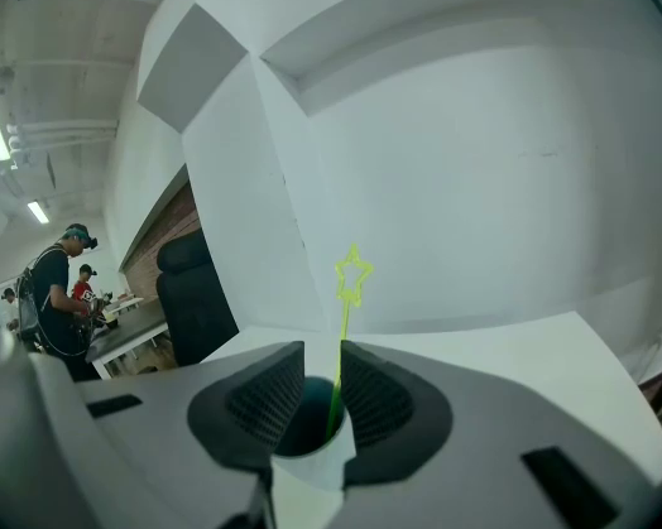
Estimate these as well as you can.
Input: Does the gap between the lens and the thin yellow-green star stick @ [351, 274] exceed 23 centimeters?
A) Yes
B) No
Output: A) Yes
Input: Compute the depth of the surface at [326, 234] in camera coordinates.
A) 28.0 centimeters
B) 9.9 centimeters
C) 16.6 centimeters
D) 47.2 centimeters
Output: D) 47.2 centimeters
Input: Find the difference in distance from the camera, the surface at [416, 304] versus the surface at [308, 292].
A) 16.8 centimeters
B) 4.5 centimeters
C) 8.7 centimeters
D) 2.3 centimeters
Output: C) 8.7 centimeters
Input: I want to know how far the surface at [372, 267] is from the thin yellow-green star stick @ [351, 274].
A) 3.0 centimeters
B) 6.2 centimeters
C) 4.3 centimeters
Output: B) 6.2 centimeters
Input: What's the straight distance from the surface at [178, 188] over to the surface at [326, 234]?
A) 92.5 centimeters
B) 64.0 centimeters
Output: A) 92.5 centimeters
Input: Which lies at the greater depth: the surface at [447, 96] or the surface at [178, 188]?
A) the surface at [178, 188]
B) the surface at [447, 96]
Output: A) the surface at [178, 188]
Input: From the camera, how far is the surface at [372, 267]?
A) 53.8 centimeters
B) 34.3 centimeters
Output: A) 53.8 centimeters
